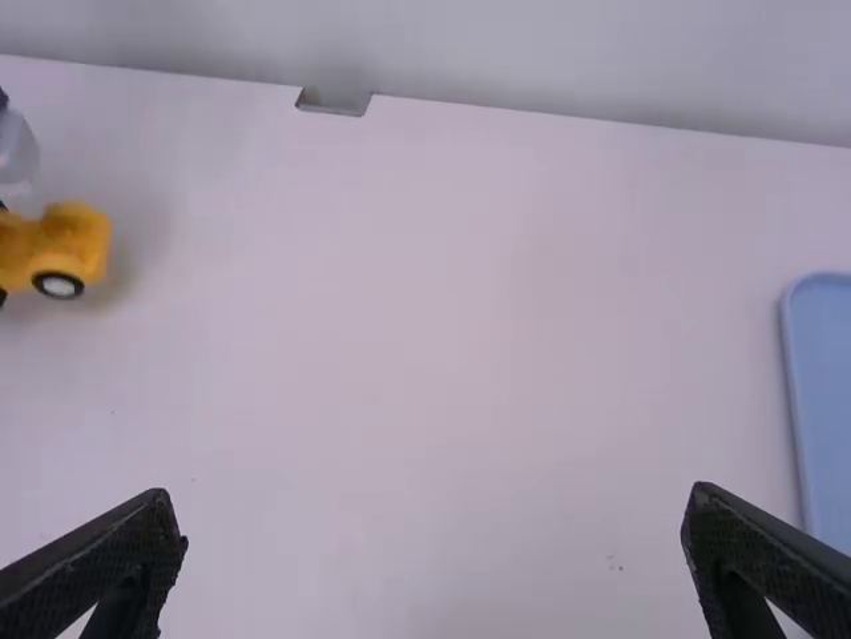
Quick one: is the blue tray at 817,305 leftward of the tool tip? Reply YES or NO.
NO
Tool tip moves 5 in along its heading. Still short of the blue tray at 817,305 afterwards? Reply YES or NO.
YES
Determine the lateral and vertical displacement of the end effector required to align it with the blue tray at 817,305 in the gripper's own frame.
right: 10.1 in; down: 2.5 in
